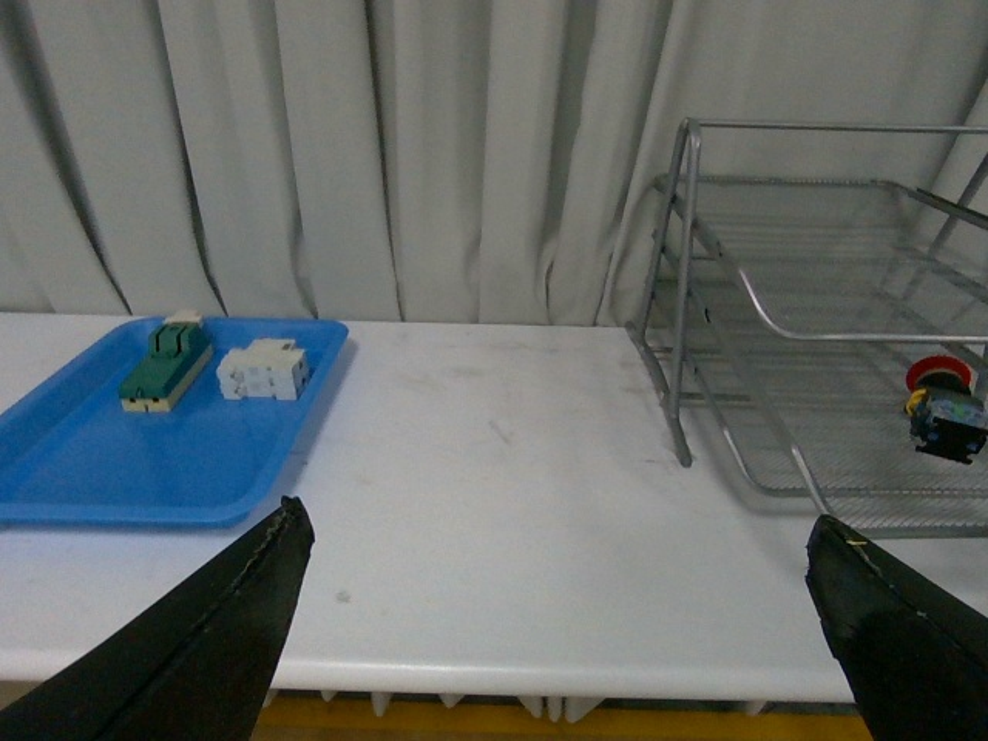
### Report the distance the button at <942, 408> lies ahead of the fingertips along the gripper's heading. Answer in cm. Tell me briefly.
That'd be 25.3 centimeters.

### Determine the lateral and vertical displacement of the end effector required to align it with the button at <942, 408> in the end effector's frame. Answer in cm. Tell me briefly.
Shift 28.1 centimeters right and 14.3 centimeters down.

